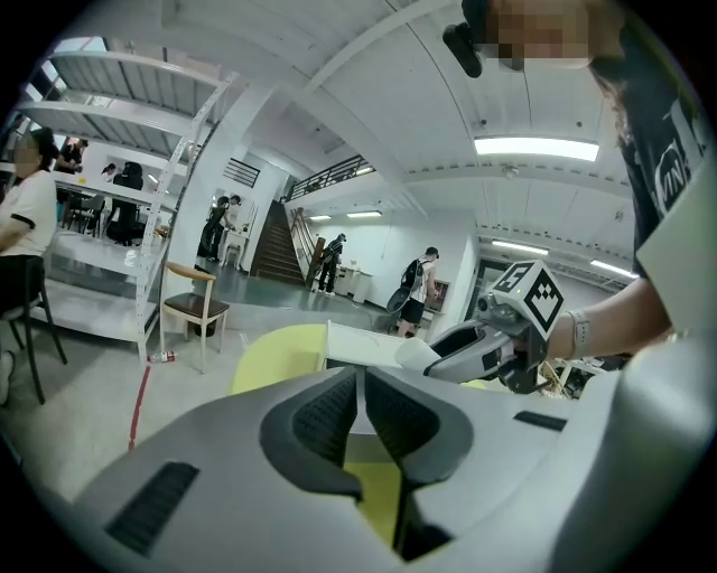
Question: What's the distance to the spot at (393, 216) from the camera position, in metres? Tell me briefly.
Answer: 4.02 metres, roughly.

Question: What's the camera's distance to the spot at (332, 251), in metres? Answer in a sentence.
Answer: That's 3.55 metres.

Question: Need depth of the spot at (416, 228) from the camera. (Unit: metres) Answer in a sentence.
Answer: I'd say 3.60 metres.

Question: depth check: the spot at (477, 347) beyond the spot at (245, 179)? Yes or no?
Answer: No.

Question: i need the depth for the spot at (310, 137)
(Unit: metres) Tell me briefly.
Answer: Close to 5.36 metres.

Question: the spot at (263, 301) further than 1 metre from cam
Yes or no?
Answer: Yes.

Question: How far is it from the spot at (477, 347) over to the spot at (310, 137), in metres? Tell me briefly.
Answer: About 8.24 metres.

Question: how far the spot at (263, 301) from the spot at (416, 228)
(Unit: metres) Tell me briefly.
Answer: ~3.34 metres

